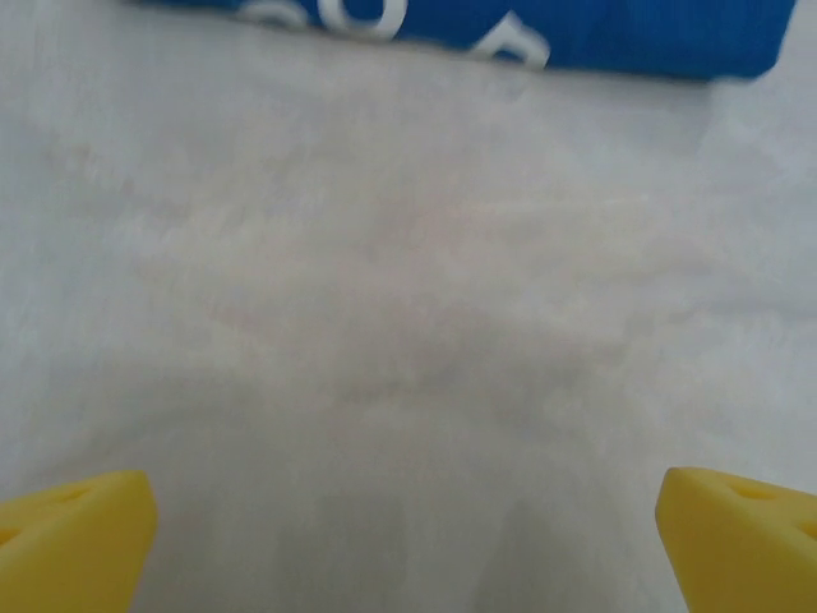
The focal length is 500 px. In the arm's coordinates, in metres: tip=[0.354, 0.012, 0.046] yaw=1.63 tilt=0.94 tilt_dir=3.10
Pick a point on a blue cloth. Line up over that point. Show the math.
Blue cloth: pixel (696, 38)
Spot straight below the gripper: (389, 512)
Error right in the picture ≈ 0.104 m
Error up in the picture ≈ 0.150 m
Picture right, in the arm's axes = (cos(yaw), sin(yaw)) = (cos(1.63), sin(1.63)) = (-0.059, 0.998)
Picture up, in the arm's axes = (-sin(yaw), cos(yaw)) = (-0.998, -0.059)
Move = error right · picture right + error up · picture up = 0.104 · (-0.059, 0.998) + 0.150 · (-0.998, -0.059) = (-0.156, 0.095) m
Goal = tip + move = (0.354, 0.012) + (-0.156, 0.095) = (0.198, 0.107) m
Distance to move = √((-0.156)² + 0.095²) = 0.183 m
Lined up already (within 0.02 m)? 0.183 ≥ 0.02, so no
